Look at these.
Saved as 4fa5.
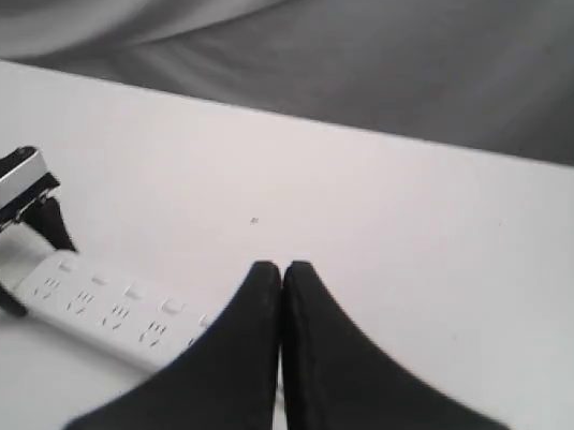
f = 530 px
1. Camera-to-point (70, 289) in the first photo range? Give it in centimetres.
Estimated at 52.1 centimetres.
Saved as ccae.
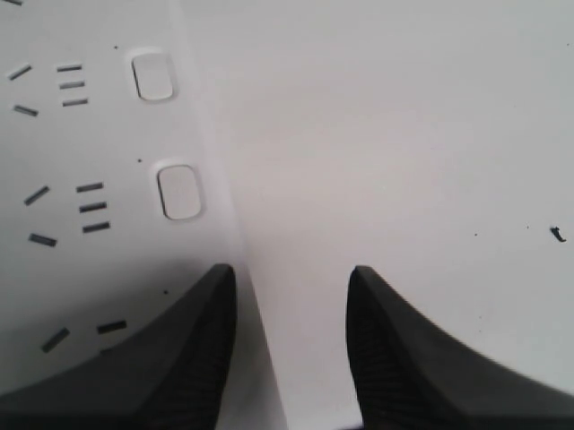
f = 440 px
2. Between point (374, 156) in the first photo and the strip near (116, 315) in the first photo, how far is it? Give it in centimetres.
Looks like 38.2 centimetres.
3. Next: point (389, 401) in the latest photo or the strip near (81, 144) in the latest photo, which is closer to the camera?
Point (389, 401) in the latest photo is in front.
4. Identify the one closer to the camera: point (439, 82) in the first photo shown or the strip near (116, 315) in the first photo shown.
The strip near (116, 315) in the first photo shown is the nearer one.
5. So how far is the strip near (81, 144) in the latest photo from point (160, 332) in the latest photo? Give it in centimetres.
Best guess: 8.1 centimetres.
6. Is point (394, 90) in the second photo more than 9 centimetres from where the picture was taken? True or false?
True.
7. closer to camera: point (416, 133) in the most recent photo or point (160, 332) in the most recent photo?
Looks like point (160, 332) in the most recent photo.
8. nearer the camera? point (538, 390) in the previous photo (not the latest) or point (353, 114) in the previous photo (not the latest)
Going with point (538, 390) in the previous photo (not the latest).
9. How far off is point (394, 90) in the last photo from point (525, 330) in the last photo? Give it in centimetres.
About 11.6 centimetres.
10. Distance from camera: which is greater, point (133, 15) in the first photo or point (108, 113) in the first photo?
Point (133, 15) in the first photo is further away.
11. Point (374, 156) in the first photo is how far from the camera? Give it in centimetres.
Estimated at 70.2 centimetres.
